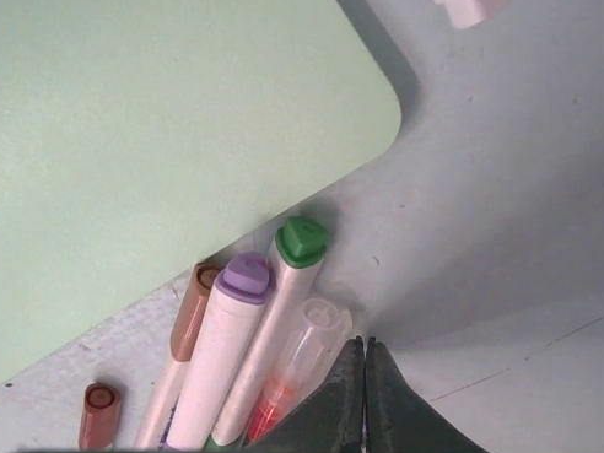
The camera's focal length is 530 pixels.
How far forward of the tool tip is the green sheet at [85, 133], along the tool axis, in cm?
Around 2.4 centimetres to go.

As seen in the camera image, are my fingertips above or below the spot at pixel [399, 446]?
In the camera image, the fingertips are above the spot at pixel [399, 446].

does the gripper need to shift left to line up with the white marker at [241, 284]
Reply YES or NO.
YES

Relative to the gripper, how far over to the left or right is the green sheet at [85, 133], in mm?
Roughly 64 millimetres to the left.

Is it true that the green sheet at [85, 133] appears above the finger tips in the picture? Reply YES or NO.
YES.

